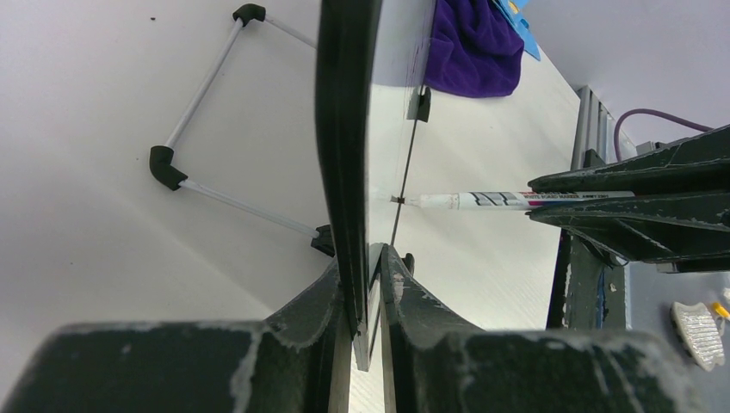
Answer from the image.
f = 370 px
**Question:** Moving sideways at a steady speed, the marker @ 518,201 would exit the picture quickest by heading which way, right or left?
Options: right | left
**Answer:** right

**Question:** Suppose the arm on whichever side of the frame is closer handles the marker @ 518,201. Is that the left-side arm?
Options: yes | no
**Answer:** no

